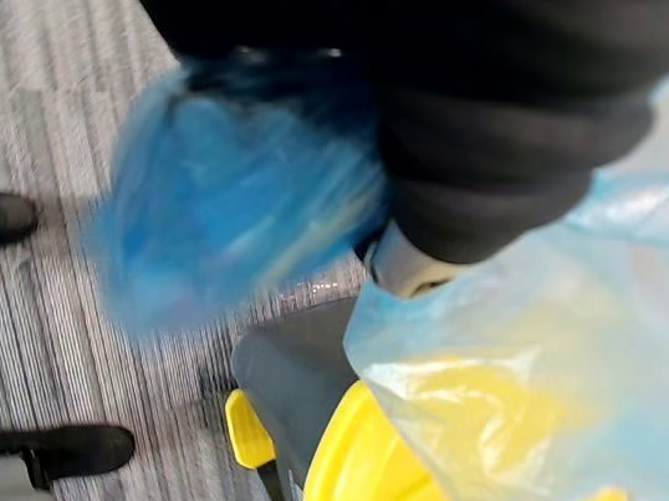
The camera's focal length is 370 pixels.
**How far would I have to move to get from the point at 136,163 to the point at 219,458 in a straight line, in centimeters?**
approx. 61.4 centimeters

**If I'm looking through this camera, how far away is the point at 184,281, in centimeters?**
approx. 8.8 centimeters

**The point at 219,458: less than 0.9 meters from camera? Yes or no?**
yes

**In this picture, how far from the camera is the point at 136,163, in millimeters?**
approx. 78 millimeters

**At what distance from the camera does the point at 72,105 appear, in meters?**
approx. 0.497 meters

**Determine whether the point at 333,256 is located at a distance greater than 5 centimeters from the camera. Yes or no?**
yes

